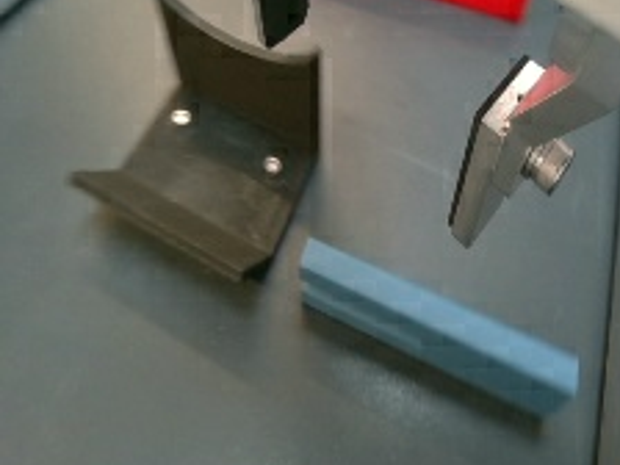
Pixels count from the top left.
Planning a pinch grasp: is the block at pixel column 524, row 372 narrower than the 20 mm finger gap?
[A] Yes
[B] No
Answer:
B
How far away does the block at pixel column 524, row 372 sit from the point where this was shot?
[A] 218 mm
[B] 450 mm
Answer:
A
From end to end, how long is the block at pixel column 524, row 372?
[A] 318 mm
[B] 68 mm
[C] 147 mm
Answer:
C
